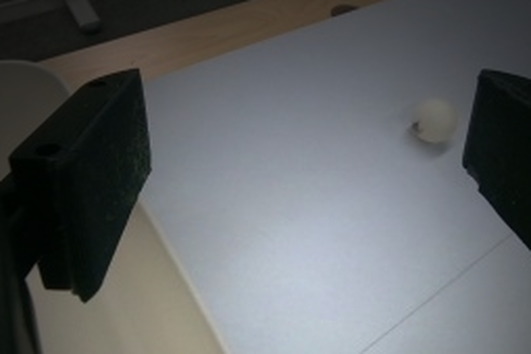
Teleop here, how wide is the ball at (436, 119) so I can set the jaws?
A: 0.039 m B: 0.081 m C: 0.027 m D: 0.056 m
A
